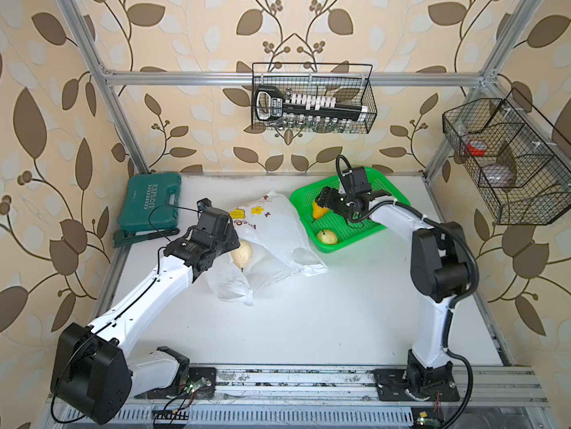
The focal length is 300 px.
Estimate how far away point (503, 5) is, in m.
0.79
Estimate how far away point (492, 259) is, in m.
0.93
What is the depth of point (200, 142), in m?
1.16
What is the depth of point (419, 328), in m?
0.64
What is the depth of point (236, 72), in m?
0.94
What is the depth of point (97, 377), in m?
0.40
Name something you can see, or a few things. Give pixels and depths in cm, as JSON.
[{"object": "clear plastic piece in basket", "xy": [491, 176], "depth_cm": 73.7}, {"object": "red tape roll", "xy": [478, 148], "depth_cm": 83.1}, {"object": "green plastic tool case", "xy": [150, 203], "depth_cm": 108.2}, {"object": "aluminium base rail", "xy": [497, 395], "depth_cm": 74.6}]
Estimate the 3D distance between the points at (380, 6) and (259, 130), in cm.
54.2
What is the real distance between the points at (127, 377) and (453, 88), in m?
1.17
